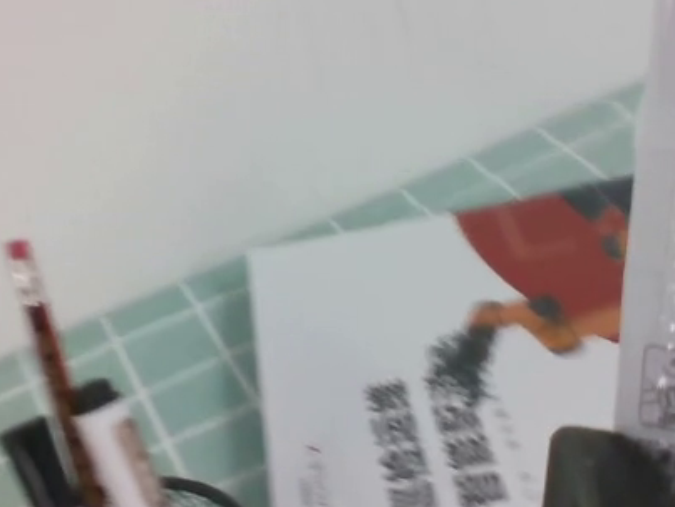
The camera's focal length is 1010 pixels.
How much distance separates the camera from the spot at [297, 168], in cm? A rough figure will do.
55 cm
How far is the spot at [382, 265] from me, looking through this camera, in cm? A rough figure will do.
51 cm
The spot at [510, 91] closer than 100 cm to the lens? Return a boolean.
True
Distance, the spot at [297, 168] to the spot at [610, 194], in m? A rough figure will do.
0.16 m
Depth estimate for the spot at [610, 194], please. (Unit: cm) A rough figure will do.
53 cm
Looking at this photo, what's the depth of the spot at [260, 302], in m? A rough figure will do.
0.50 m
